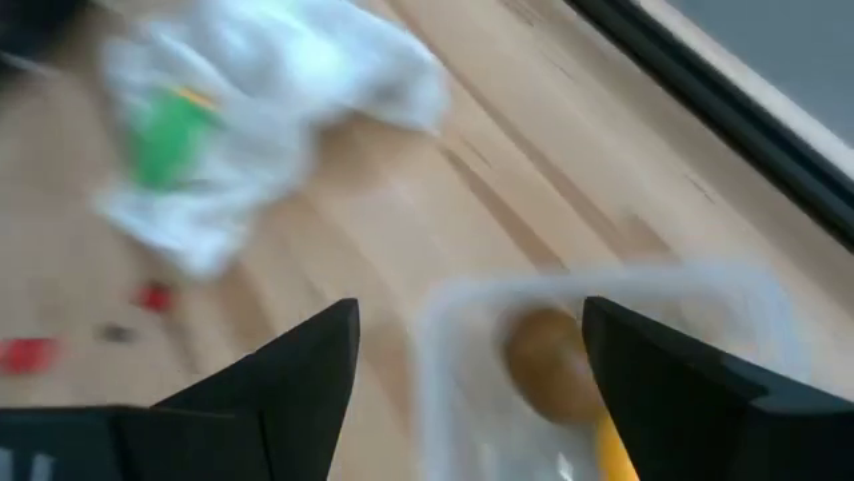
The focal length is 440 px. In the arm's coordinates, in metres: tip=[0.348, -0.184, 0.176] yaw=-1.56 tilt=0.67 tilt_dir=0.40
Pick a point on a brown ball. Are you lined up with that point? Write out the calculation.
Brown ball: pixel (550, 361)
Where the gripper would land if it went straight down: (526, 335)
Gap right in the image ≈ 0.012 m
Gap up in the image ≈ -0.013 m
Image right, in the arm's axes = (cos(yaw), sin(yaw)) = (cos(-1.56), sin(-1.56)) = (0.011, -1.000)
Image up, in the arm's axes = (-sin(yaw), cos(yaw)) = (1.000, 0.011)
Move = gap right * image right + gap up * image up = 0.012 * (0.011, -1.000) + (-0.013) * (1.000, 0.011) = (-0.013, -0.012) m
Target = tip + move = (0.348, -0.184) + (-0.013, -0.012) = (0.335, -0.196) m
Length of the move = sqrt((-0.013)^2 + (-0.012)^2) = 0.018 m
Lined up (within 0.02 m)? 0.018 < 0.02, so yes
